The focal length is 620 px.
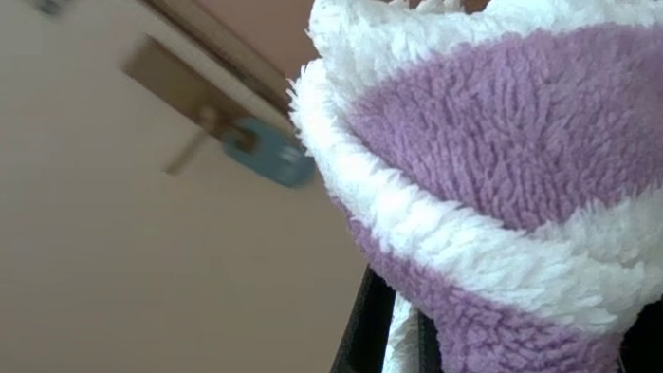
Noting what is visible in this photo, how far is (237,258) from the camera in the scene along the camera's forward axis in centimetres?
133.3

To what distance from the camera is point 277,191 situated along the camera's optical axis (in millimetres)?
1288

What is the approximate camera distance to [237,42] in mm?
1173

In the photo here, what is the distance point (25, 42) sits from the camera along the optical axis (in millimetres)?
1128

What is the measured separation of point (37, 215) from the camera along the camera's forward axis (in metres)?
1.246

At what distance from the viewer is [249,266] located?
1.346 meters

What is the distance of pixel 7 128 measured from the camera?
46.41 inches

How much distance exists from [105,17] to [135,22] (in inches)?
1.77

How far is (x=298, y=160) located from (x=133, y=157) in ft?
0.982

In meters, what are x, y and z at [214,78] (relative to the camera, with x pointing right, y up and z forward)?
(-0.202, 0.192, 1.176)

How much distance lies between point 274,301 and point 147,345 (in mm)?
280

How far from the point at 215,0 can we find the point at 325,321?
0.717 metres

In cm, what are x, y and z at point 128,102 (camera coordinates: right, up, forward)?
(-35.2, 14.6, 118.5)

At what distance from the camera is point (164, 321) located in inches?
53.89

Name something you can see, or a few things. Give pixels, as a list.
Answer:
- soft purple-and-white striped terry towel (550,186)
